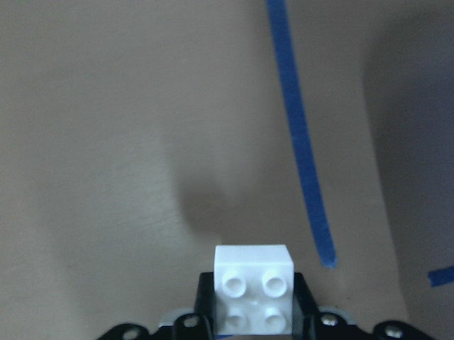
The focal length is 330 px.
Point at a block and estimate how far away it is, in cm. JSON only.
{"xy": [252, 274], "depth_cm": 13.8}
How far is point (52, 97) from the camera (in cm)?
19.4
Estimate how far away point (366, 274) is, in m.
0.200
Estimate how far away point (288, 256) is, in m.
0.144
